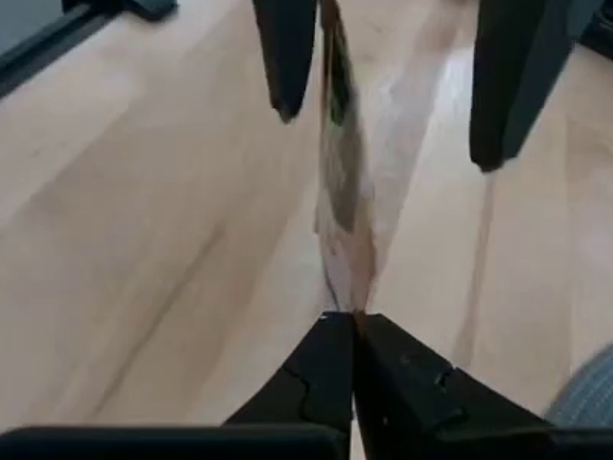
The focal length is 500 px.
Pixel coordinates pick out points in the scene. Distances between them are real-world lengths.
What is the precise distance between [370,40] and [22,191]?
0.237 meters

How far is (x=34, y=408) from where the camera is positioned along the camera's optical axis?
0.492ft

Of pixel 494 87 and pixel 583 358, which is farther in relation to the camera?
pixel 583 358

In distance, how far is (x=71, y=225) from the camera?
0.190m

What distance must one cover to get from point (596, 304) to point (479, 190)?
0.267 feet

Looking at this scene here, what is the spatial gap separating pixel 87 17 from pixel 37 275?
6.36 inches

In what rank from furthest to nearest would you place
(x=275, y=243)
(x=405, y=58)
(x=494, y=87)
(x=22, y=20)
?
(x=405, y=58) > (x=22, y=20) > (x=275, y=243) > (x=494, y=87)

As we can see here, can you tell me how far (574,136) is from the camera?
1.100 feet

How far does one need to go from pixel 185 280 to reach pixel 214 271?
1.2 centimetres

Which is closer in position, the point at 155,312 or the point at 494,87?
the point at 494,87

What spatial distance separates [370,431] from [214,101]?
0.670ft

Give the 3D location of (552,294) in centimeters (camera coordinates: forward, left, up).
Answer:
(24.2, -11.9, -3.1)

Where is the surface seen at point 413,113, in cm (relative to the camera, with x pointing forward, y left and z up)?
(29.9, -6.3, 6.9)

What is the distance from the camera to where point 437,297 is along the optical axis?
0.725 ft

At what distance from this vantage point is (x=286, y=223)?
22.1 centimetres

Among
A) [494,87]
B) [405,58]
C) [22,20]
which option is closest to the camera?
[494,87]

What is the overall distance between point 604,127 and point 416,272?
22.6 centimetres

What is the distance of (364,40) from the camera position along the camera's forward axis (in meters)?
0.333

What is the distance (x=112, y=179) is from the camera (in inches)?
8.22

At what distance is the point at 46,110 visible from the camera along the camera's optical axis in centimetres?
22.1

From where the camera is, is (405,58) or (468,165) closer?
(468,165)

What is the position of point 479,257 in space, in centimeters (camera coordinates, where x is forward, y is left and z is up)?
(24.3, -8.4, -1.3)

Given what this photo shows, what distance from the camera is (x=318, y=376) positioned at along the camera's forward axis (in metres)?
0.073
